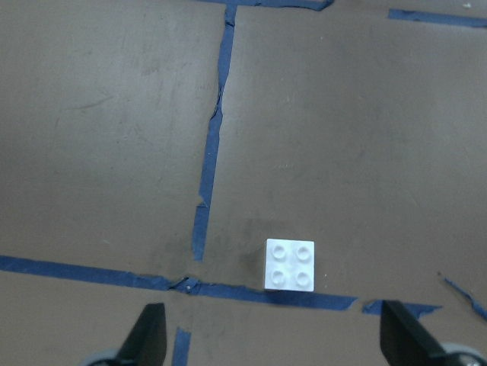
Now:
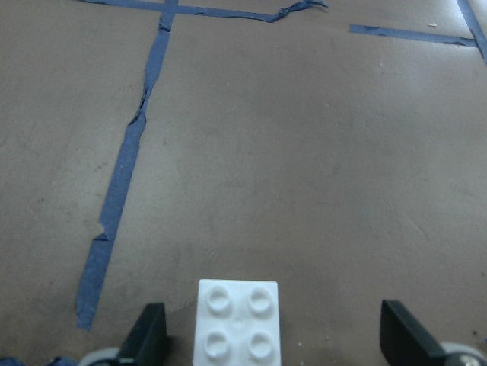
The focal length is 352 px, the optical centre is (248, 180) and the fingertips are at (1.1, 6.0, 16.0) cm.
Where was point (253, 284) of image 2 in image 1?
[299, 243]
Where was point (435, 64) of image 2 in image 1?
[459, 51]
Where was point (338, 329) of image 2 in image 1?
[350, 268]
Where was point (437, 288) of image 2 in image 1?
[420, 243]
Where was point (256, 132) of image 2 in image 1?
[303, 124]
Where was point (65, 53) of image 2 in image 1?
[155, 53]
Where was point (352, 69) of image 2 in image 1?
[385, 60]
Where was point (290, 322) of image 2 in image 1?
[320, 262]
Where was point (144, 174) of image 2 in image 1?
[224, 160]
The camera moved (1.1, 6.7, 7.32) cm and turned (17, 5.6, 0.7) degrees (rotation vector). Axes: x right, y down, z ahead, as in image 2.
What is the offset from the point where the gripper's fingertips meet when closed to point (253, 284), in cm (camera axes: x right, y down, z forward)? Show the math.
Match in image 1: (299, 243)
Lens distortion: small
With the camera's turn undone = (299, 243) rotated by (-17, -5.6, -0.7) degrees = (269, 359)
Parallax in y = 359 − 284 = 75 px
Pixels from centre = 359 − 180 = 179 px
Depth = (focal length × move down − pixels from centre × move ahead) / parallax = (352 × 6.7 − 179 × 7.32) / 75 = (2358.4 − 1310.28) / 75 = 1048.12 / 75 = 14.0 cm
Right of the camera = (x − centre x) × depth / focal length = (253 − 248) × 14.0 / 352 = 0.2 cm
Down from the camera = (y − centre y) × depth / focal length = (284 − 180) × 14.0 / 352 = 4.1 cm
Offset = (right, down, depth) − fingertips = (0.2, 4.1, 14.0) − (1.1, 6.0, 16.0) = (-0.9, -1.9, -2.0) cm
Would the fingertips close on that exact spot? no
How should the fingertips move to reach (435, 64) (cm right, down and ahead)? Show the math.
Match in image 1: (459, 51)
Lens distortion: small
With the camera's turn undone = (459, 51) rotated by (-17, -5.6, -0.7) degrees = (403, 162)
Parallax in y = 162 − 64 = 98 px
Pixels from centre = 162 − 180 = -18 px
Depth = (focal length × move down − pixels from centre × move ahead) / parallax = (352 × 6.7 − (-18) × 7.32) / 98 = (2358.4 − (-131.76)) / 98 = 2490.16 / 98 = 25.4 cm
Right of the camera = (x − centre x) × depth / focal length = (435 − 248) × 25.4 / 352 = 13.5 cm
Down from the camera = (y − centre y) × depth / focal length = (64 − 180) × 25.4 / 352 = -8.4 cm
Offset = (right, down, depth) − fingertips = (13.5, -8.4, 25.4) − (1.1, 6.0, 16.0) = (12.4, -14.4, 9.4) cm
Would the fingertips close on that exact spot? no
